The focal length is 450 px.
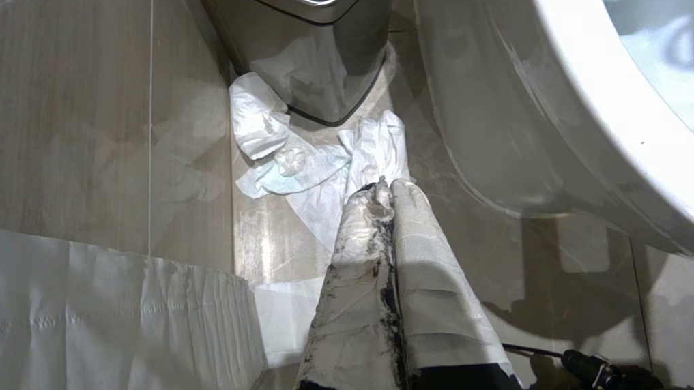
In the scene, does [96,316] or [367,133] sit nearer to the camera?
[96,316]

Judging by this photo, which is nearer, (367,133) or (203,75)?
(203,75)

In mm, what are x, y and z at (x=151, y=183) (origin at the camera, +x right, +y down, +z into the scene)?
(-189, -11, 426)

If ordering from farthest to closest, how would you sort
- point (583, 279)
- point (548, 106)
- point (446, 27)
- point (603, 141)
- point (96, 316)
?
1. point (583, 279)
2. point (446, 27)
3. point (548, 106)
4. point (603, 141)
5. point (96, 316)

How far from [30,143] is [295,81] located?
0.395m

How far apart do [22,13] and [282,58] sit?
0.328 metres

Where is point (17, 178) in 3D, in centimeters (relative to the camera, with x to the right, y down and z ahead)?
(-19.1, -1.0, 25.3)

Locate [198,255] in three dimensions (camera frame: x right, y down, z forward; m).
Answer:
(-0.183, 0.075, 0.538)

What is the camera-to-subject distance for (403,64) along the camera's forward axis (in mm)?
761

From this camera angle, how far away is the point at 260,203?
71.5cm

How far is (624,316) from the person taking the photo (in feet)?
2.200

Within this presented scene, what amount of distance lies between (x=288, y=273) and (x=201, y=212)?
19.1cm

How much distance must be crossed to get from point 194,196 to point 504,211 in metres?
0.471

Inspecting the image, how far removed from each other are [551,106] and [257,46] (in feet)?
1.239

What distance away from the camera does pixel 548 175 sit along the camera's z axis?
0.561m

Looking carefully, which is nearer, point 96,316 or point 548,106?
point 96,316

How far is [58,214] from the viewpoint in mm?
285

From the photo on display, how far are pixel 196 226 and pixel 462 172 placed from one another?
0.420 metres

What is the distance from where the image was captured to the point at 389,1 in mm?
553

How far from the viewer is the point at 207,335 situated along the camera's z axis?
279 millimetres

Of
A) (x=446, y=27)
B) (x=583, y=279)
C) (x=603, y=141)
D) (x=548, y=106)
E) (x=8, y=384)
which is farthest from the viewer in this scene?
(x=583, y=279)

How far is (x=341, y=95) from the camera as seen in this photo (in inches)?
25.03

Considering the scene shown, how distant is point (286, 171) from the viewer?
71.2 centimetres
